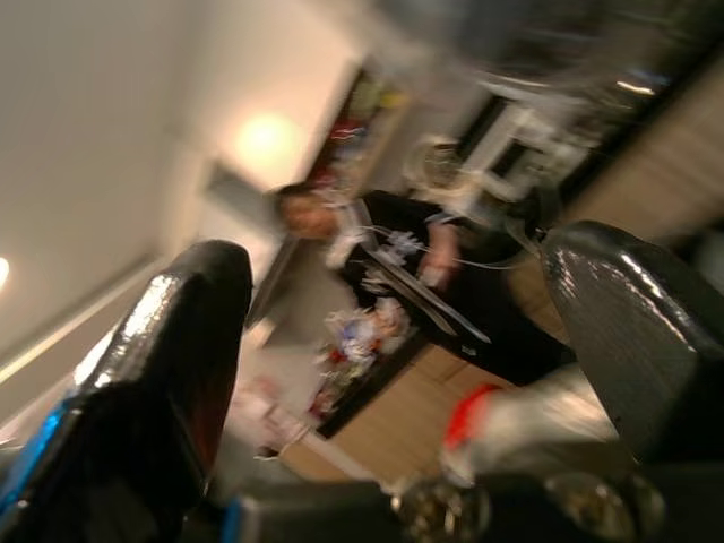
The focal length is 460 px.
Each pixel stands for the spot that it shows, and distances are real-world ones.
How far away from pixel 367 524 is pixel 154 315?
0.133ft

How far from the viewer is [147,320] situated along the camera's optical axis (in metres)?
0.065

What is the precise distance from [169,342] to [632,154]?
96.6cm

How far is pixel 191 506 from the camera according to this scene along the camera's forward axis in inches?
2.72

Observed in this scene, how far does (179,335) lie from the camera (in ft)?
0.213

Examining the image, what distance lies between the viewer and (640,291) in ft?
0.227

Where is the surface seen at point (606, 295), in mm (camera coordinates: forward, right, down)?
(77, 42, 5)

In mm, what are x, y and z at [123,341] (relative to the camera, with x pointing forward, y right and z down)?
(62, -33, 10)

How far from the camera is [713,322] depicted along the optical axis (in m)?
0.061

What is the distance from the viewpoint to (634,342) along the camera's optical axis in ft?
0.235

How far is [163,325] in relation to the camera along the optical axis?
2.54 inches

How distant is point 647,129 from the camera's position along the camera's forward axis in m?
0.829

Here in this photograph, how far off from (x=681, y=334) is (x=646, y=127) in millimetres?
939

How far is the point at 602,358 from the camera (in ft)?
0.262

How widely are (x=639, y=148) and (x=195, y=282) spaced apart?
0.963 metres

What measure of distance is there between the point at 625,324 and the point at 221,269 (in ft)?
0.222

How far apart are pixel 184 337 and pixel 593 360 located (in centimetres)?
7.0

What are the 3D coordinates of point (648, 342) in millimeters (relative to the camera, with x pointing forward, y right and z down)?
(68, 43, 11)
